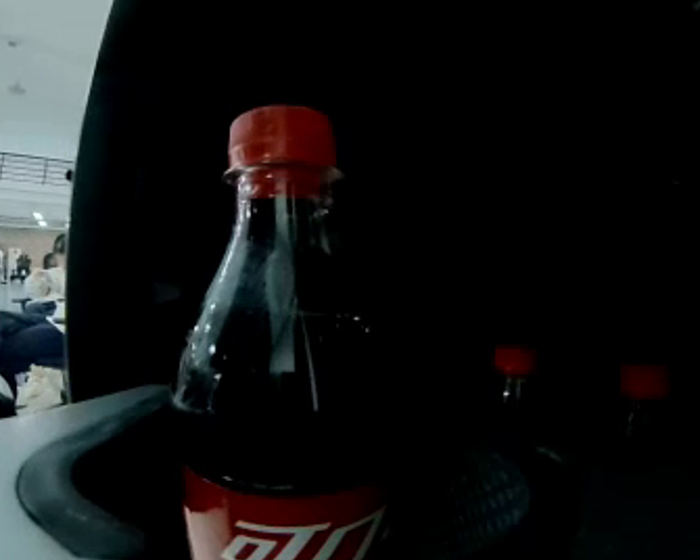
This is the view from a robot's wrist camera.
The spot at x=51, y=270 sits 1.79 m from the camera.
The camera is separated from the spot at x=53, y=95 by 2.10 m.
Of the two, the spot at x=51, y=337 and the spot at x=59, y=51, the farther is the spot at x=59, y=51.
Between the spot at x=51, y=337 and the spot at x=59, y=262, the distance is 1.23 m.
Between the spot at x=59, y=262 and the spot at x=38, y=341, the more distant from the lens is the spot at x=59, y=262.
